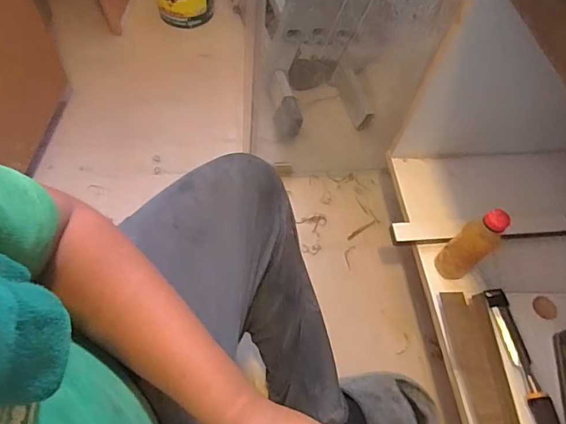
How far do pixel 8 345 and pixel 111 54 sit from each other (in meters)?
1.239

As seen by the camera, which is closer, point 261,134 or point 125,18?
point 261,134

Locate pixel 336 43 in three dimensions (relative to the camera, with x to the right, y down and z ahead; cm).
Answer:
(12.9, -41.8, 107.3)

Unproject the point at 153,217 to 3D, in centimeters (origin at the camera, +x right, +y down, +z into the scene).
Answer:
(-15.8, 0.5, 53.6)

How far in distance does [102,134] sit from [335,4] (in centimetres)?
64.8

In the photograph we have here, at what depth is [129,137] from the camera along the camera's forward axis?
3.598ft

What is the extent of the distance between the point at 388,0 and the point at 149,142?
654mm

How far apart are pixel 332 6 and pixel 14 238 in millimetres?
878

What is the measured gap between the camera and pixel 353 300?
35.87 inches

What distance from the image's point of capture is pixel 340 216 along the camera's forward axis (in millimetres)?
993

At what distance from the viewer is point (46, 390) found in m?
0.233

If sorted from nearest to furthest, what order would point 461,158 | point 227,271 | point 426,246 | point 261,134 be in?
point 227,271
point 426,246
point 461,158
point 261,134

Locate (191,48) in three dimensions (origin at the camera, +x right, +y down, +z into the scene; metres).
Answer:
(-0.268, -0.478, 1.243)

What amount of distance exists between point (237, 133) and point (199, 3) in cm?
44.3

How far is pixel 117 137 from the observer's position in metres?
1.094

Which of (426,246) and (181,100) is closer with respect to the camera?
(426,246)

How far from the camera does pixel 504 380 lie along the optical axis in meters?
0.683

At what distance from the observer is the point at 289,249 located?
2.065 feet

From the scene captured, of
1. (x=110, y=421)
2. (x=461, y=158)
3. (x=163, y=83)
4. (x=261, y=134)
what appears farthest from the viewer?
(x=163, y=83)

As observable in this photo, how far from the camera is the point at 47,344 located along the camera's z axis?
0.230 metres

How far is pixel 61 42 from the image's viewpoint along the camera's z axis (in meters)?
1.268

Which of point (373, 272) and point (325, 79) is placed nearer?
point (373, 272)

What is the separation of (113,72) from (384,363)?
1.018m
